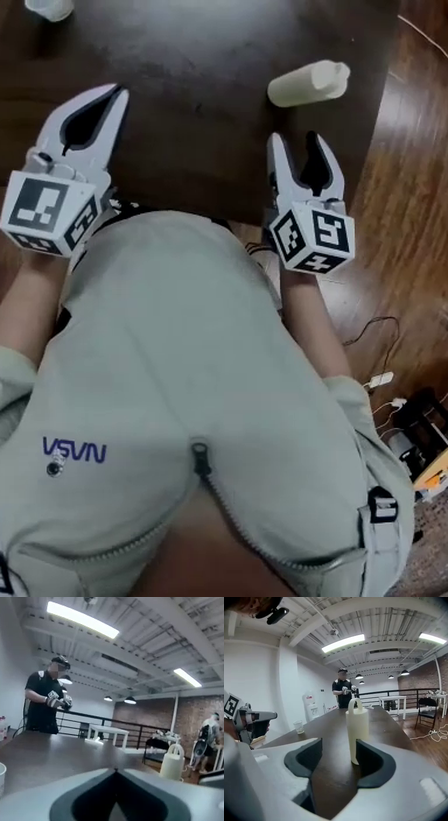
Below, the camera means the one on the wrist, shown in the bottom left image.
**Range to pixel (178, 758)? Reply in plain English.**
The image puts pixel (178, 758) at a depth of 0.25 m.

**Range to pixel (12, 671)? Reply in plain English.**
The image puts pixel (12, 671) at a depth of 2.13 m.

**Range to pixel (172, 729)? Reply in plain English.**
The image puts pixel (172, 729) at a depth of 3.85 m.

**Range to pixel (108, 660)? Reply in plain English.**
The image puts pixel (108, 660) at a depth of 3.01 m.

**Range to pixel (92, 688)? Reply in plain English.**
The image puts pixel (92, 688) at a depth of 5.05 m.

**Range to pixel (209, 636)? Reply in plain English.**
The image puts pixel (209, 636) at a depth of 1.55 m.

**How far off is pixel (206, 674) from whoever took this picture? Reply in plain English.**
Pixel (206, 674) appears at a camera distance of 2.76 m.

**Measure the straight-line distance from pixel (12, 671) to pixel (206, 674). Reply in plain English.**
The distance separating pixel (12, 671) and pixel (206, 674) is roughly 5.03 m.

